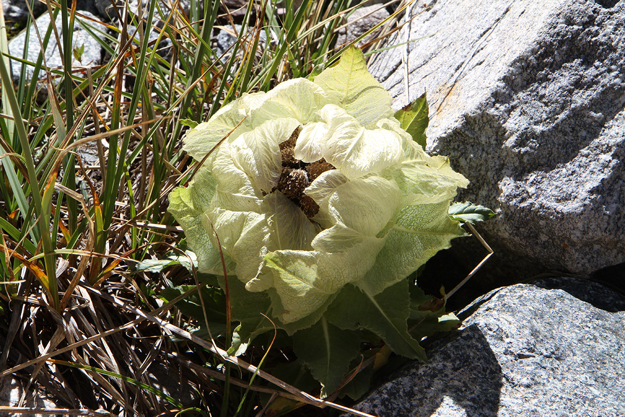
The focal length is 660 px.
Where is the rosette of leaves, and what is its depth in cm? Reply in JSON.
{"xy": [316, 213], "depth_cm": 45.5}
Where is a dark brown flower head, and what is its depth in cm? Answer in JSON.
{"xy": [299, 175], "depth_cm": 45.3}
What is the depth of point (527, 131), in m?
0.537
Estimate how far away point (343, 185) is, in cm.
42.8
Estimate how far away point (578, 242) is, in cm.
52.6
